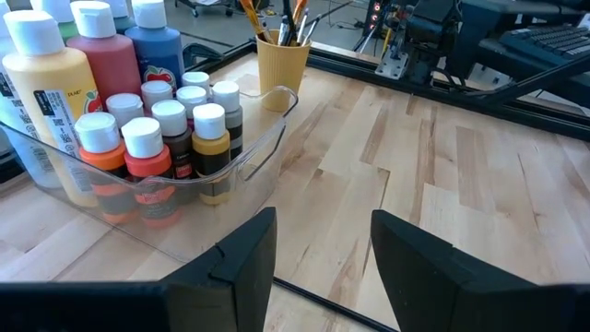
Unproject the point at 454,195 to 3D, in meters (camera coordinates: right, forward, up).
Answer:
(0.194, 0.369, -0.034)

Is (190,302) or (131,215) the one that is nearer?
(190,302)

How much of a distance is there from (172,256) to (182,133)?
0.11 m

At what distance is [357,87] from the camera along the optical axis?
1.950ft

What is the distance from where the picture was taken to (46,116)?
8.79 inches

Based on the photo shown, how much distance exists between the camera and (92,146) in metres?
0.23

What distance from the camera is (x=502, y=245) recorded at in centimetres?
31.4

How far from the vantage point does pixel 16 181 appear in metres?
0.30

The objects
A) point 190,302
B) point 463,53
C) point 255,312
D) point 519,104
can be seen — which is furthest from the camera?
point 463,53

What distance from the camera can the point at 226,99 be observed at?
0.944 ft

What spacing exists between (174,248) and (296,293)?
0.12 meters

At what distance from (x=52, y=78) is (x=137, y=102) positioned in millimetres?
59

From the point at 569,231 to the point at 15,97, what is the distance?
1.862 feet

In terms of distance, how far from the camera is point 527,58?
27.04 inches

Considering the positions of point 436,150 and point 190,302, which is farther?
point 436,150

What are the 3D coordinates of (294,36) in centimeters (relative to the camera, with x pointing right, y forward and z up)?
(-0.5, 45.3, 20.1)

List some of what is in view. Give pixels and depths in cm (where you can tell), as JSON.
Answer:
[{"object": "bottles", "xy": [151, 138], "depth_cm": 22.5}, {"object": "cup", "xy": [282, 61], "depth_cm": 42.4}, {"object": "box", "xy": [249, 138]}]

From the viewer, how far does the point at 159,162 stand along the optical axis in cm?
23.8
